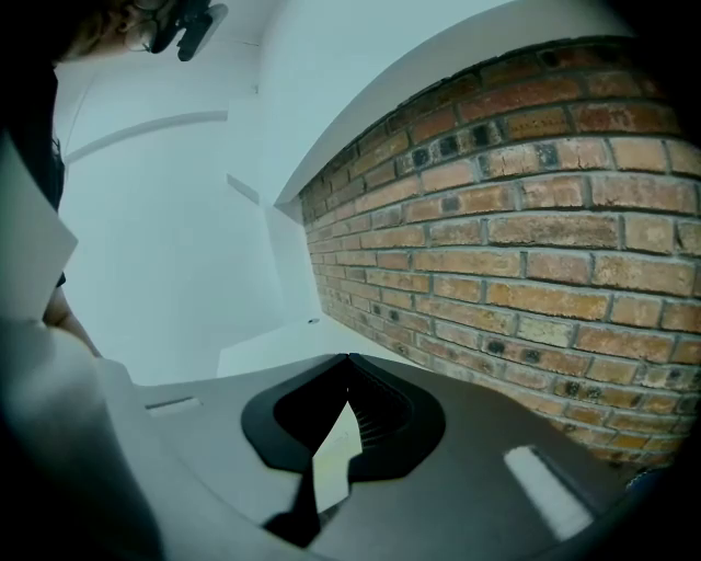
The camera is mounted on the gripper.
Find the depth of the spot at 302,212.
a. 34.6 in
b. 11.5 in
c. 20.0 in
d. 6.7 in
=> a. 34.6 in
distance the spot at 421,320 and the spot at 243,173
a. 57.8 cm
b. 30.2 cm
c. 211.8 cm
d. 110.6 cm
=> d. 110.6 cm
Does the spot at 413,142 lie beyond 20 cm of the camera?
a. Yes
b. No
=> a. Yes
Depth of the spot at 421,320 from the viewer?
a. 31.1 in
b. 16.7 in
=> b. 16.7 in
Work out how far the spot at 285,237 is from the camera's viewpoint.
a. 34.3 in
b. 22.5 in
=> a. 34.3 in
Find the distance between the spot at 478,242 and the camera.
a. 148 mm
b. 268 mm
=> b. 268 mm
